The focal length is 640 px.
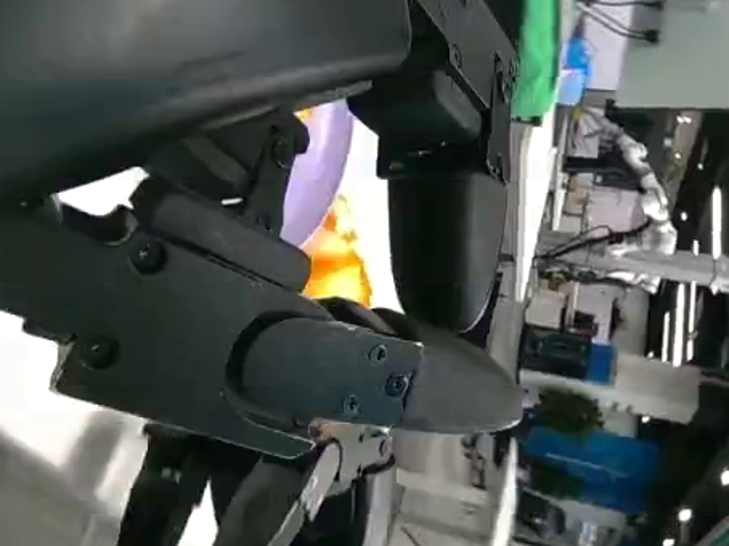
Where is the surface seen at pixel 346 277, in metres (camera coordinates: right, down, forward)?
(-0.012, 0.002, 0.432)

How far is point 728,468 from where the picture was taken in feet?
14.472

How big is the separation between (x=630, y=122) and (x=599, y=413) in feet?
10.893

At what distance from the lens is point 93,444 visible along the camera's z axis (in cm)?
29.3

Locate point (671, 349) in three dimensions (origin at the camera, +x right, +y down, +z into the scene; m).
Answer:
(2.502, 0.629, 4.990)

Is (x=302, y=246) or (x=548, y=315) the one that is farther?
(x=548, y=315)

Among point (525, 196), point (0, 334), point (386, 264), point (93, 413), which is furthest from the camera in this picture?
point (525, 196)

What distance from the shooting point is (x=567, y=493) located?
5173 millimetres

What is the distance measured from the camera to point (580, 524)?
5124mm

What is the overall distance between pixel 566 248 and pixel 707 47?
47.98 inches

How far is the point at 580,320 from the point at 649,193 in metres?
3.274

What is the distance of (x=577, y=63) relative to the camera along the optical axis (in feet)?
4.416

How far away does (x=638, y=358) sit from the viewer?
5065 mm

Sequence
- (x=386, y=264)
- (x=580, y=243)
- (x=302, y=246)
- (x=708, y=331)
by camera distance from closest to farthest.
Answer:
(x=302, y=246) → (x=386, y=264) → (x=580, y=243) → (x=708, y=331)

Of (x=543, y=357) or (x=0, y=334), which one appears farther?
(x=543, y=357)

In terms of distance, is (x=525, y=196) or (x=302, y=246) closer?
(x=302, y=246)

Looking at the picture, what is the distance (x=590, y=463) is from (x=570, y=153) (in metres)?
3.315

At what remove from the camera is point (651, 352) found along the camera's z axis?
5045 millimetres

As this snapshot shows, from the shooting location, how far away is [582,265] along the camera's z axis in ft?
8.118

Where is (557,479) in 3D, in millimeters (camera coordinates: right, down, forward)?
(1600, 1711, 5205)

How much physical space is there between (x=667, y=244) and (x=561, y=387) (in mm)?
3206

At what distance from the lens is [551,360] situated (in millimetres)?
5239

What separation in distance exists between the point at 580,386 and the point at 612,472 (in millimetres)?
734
